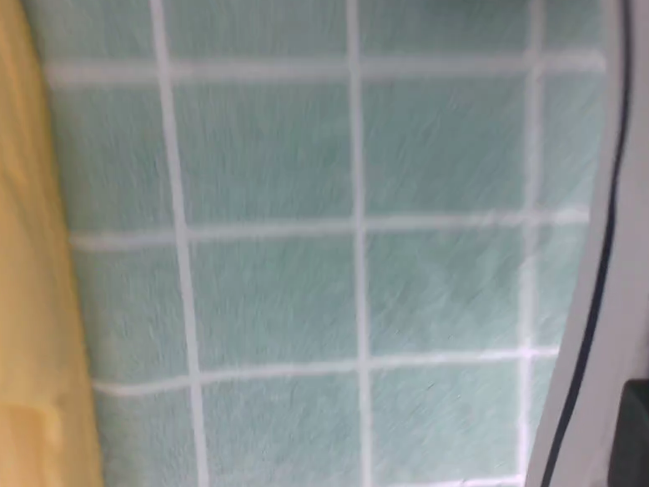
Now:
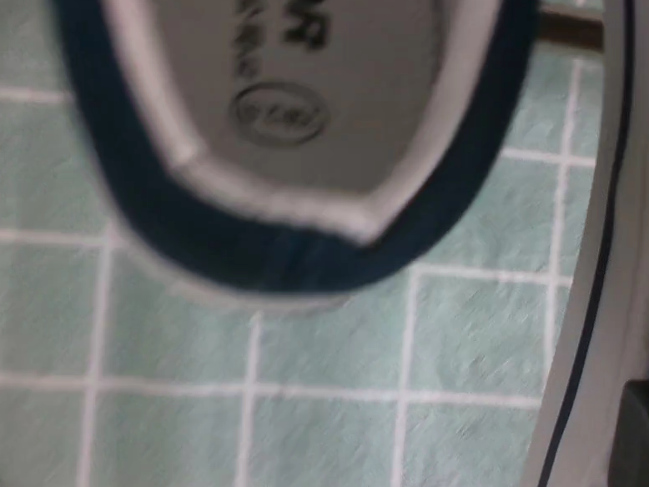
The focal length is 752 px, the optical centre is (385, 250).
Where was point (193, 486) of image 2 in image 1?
out of view
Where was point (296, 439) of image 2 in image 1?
out of view
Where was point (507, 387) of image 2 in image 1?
out of view
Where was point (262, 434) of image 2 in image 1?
out of view
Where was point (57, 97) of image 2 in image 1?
out of view
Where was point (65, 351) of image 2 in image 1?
out of view
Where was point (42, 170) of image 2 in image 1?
out of view
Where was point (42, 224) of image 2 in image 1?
out of view
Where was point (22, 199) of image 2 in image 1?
out of view
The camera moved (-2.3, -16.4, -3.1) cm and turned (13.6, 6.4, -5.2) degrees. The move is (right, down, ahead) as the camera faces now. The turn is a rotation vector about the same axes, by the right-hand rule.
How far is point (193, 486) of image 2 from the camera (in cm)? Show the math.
In image 1: out of view, so can't triangulate
Depth by eye ≈ 22.4 cm
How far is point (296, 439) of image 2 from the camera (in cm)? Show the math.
In image 1: out of view, so can't triangulate
Depth by eye ≈ 23.2 cm
